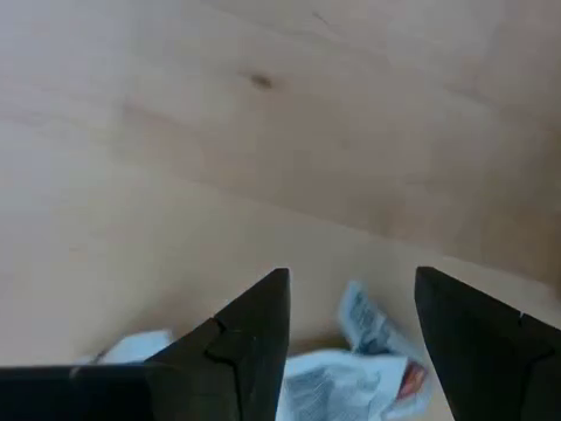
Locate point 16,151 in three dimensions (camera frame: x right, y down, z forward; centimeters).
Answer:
(-7.6, -1.7, 11.6)

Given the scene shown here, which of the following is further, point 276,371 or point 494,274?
point 494,274

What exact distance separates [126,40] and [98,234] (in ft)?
0.189

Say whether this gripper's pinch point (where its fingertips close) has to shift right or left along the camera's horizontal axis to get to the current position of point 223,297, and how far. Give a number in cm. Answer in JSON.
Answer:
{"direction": "left", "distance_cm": 3.9}

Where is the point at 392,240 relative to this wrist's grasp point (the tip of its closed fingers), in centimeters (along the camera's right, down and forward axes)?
(1.6, -1.0, 1.2)

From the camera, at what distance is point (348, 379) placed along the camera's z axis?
130mm

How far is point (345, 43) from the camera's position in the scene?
4.11 inches

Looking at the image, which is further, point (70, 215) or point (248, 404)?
point (70, 215)

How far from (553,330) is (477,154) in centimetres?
6.4

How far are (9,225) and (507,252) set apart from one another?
0.520 feet

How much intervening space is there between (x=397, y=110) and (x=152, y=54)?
0.071 meters

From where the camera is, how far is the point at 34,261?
125 mm

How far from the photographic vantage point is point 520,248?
0.119 metres

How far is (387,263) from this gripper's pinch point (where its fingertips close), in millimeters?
21

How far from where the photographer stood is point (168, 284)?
4.95 inches

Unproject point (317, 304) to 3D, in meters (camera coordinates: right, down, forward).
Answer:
(0.013, 0.032, 0.126)

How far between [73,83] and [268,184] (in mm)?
60

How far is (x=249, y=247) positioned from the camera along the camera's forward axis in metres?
0.122

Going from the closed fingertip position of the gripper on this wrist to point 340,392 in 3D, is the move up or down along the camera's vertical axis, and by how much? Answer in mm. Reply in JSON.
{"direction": "down", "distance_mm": 44}

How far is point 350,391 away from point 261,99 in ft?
0.335

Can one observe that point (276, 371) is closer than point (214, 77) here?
Yes

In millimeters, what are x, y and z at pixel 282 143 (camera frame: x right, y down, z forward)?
(1, -20, 112)

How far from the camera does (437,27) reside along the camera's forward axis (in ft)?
0.336

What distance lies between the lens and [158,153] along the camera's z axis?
115 mm

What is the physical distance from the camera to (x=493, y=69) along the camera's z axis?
10.5 centimetres
